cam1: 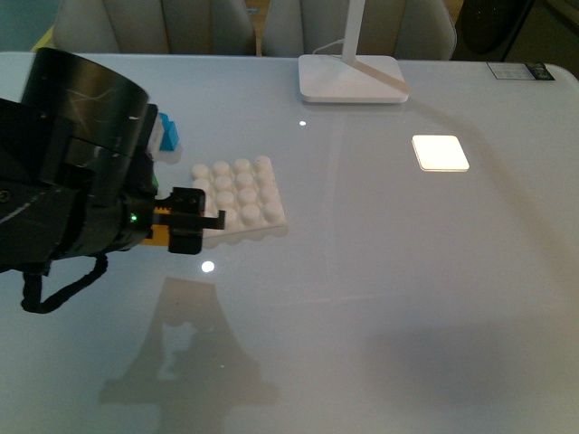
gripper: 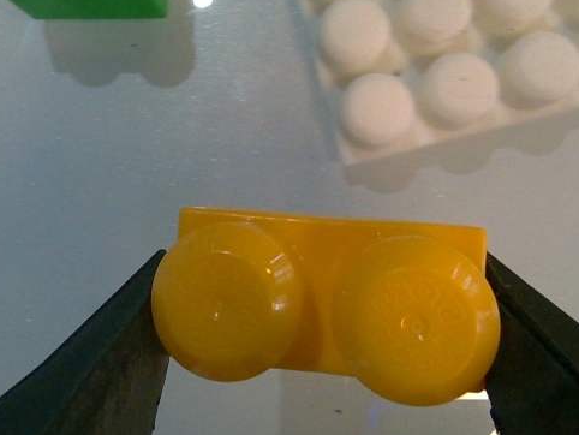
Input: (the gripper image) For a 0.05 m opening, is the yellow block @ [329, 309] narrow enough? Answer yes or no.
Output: Yes.
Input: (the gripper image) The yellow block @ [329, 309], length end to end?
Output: About 0.057 m.
